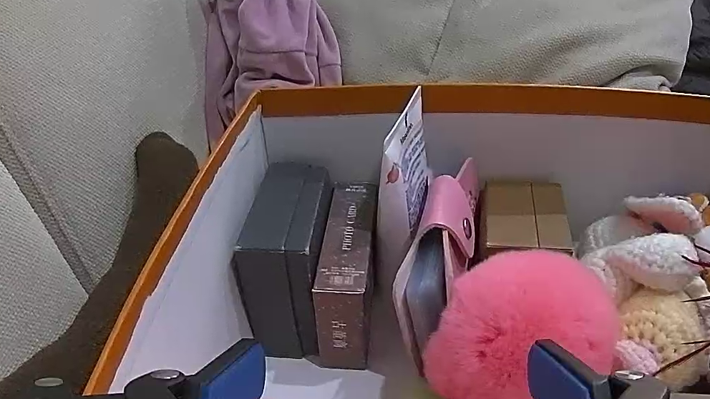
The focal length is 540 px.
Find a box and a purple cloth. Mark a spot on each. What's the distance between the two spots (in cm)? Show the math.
Box: pixel (343, 289), depth ≈ 23.3 cm
Purple cloth: pixel (267, 27), depth ≈ 40.8 cm
Gap in the image plane ≈ 20.9 cm
Depth gap = 40.8 - 23.3 = 17.5 cm
Distance = sqrt(gap in the image plane^2 + depth gap^2) = sqrt(20.9^2 + 17.5^2) = 27.3 cm
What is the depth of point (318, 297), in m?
0.233
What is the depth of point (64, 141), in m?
0.296
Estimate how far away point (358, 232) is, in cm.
25.9
